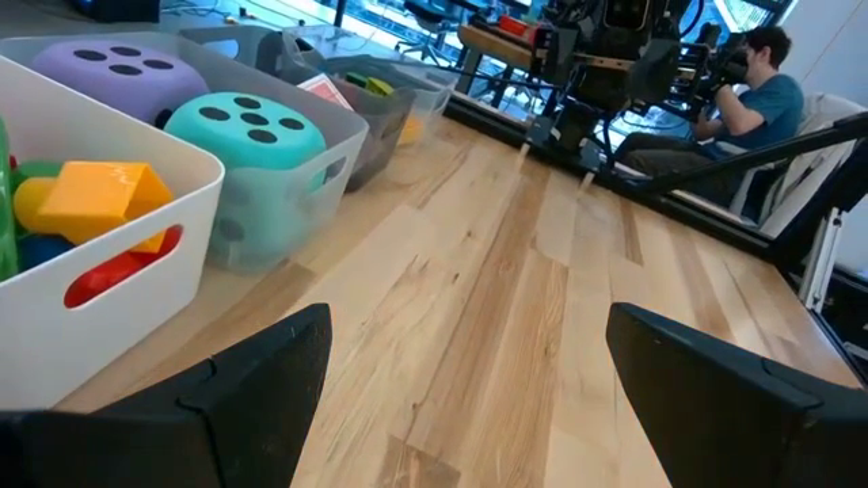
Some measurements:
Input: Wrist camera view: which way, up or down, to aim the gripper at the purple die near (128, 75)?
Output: up
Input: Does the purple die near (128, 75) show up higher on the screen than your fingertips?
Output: yes
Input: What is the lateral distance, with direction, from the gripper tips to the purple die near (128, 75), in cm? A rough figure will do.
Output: 20 centimeters left
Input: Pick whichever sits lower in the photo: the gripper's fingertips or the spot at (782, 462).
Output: the spot at (782, 462)
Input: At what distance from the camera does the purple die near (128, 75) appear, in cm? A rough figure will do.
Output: about 26 centimeters
